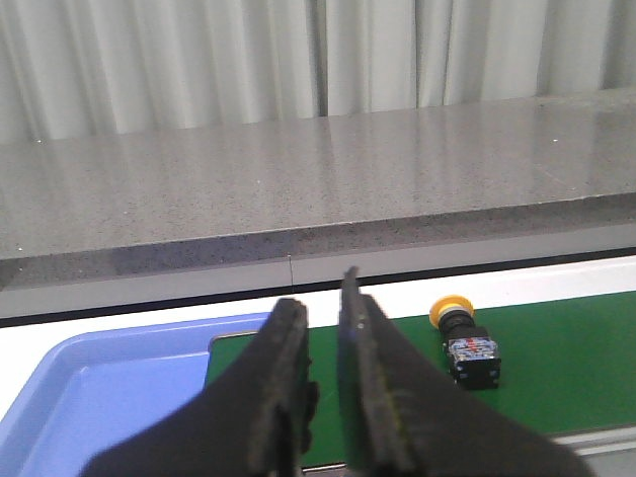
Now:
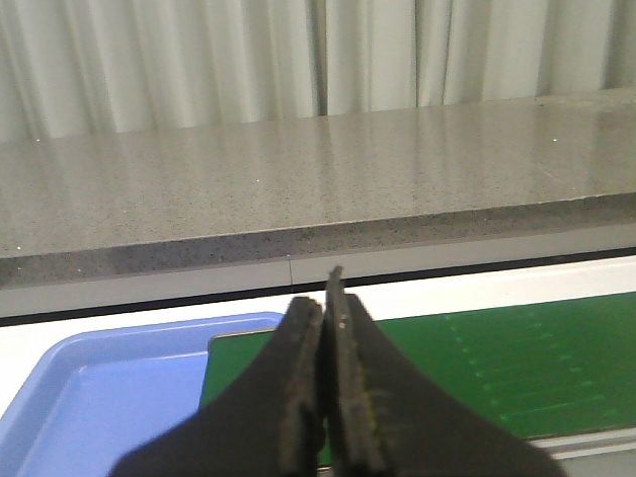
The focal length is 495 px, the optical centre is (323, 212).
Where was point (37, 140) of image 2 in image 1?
[38, 141]
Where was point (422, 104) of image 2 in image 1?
[423, 105]
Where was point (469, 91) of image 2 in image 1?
[469, 92]
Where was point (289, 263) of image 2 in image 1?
[289, 264]
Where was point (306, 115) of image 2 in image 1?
[306, 116]
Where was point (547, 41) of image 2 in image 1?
[547, 41]
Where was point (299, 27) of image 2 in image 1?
[299, 28]
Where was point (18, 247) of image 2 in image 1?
[20, 248]
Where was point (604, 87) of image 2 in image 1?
[603, 87]
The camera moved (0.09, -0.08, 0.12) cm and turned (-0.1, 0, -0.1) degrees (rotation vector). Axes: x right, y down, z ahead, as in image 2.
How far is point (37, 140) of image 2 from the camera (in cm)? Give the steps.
In image 1: (38, 141)
Lens distortion: small
With the camera's turn undone = (38, 141) rotated by (0.1, 0, 0.1) degrees = (38, 140)
Shift in x = 38 - 37 = 1 px, too small to triangulate
Estimated depth ~ 121.0 cm
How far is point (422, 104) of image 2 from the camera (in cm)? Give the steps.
In image 1: (423, 105)
Lens distortion: small
With the camera's turn undone = (423, 105) rotated by (0.1, 0, 0.1) degrees = (423, 104)
Shift in x = 423 - 422 = 1 px, too small to triangulate
Estimated depth ~ 127.1 cm
